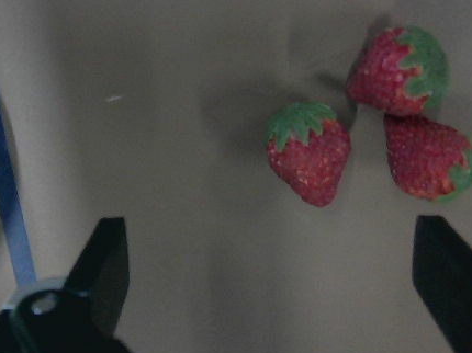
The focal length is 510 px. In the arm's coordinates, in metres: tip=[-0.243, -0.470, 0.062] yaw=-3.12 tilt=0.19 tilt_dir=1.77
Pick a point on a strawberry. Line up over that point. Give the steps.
Strawberry: pixel (307, 141)
Spot straight below the gripper: (258, 149)
Error right in the picture ≈ 0.015 m
Error up in the picture ≈ 0.017 m
Picture right, in the arm's axes = (cos(yaw), sin(yaw)) = (cos(-3.12), sin(-3.12)) = (-1.000, -0.022)
Picture up, in the arm's axes = (-sin(yaw), cos(yaw)) = (0.022, -1.000)
Move = error right × picture right + error up × picture up = 0.015 × (-1.000, -0.022) + 0.017 × (0.022, -1.000) = (-0.015, -0.017) m
Goal = tip + move = (-0.243, -0.470) + (-0.015, -0.017) = (-0.258, -0.487) m
Length of the move = √((-0.015)² + (-0.017)²) = 0.023 m
Already lined up (within 0.02 m)? 0.023 ≥ 0.02, so no
